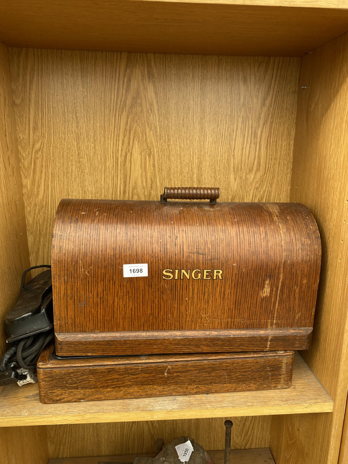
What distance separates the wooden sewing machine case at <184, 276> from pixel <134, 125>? A straight line from the wooden sewing machine case at <184, 276> to pixel <134, 125> would be 406 millimeters long.
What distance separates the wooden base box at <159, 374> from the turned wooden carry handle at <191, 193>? A straight line from the wooden base box at <159, 374> to the turned wooden carry handle at <191, 193> would be 348 millimeters long.
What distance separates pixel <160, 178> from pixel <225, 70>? A straight line from pixel <160, 178> to pixel <225, 70> would be 285 millimeters long.
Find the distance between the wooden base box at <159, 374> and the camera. Along the camera's viewing axis, the wooden base box at <159, 374> is 918 millimeters out.
